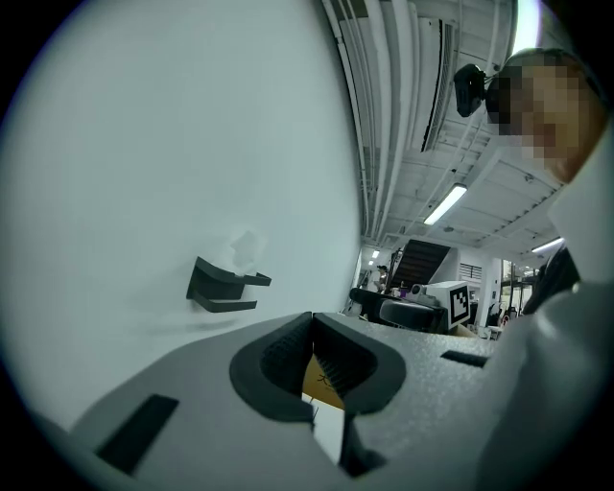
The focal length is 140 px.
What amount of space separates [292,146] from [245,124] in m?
0.228

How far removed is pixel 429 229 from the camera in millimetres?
3075

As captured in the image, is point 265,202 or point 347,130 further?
point 347,130

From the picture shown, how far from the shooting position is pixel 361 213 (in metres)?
2.939

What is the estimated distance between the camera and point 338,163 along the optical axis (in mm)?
1022

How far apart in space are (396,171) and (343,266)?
146.2cm

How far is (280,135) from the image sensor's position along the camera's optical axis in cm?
41.4

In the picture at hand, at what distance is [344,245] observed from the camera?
1831 millimetres

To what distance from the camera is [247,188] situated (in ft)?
1.167

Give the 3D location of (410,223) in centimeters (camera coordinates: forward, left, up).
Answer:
(315.2, -251.5, 50.0)

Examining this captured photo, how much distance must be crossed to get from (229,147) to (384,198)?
2.790m

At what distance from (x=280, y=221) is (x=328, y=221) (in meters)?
0.582

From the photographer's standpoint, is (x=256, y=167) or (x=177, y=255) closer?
(x=177, y=255)

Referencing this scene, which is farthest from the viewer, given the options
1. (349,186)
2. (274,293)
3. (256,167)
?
(349,186)

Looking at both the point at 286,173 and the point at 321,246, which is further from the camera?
the point at 321,246

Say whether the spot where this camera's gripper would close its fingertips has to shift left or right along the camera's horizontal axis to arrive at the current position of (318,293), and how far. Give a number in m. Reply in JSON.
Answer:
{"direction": "right", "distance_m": 0.068}

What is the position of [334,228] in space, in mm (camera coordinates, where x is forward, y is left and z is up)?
(1233, -221, 133)

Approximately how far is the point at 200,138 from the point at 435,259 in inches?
217.46

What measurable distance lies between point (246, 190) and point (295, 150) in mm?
299

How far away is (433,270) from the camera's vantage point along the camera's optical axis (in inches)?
158.19

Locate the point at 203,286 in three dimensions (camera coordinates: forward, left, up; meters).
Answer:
(0.287, 0.244, -0.099)

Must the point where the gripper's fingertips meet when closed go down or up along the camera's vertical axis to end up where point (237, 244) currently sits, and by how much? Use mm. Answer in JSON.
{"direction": "up", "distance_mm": 53}

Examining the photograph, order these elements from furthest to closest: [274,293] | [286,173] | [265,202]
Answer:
[274,293], [286,173], [265,202]

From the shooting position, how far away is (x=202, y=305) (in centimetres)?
24.0

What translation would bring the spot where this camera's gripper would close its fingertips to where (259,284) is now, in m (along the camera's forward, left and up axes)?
(0.227, 0.128, -0.046)

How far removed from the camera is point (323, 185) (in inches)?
32.97

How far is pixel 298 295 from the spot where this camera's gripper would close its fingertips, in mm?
737
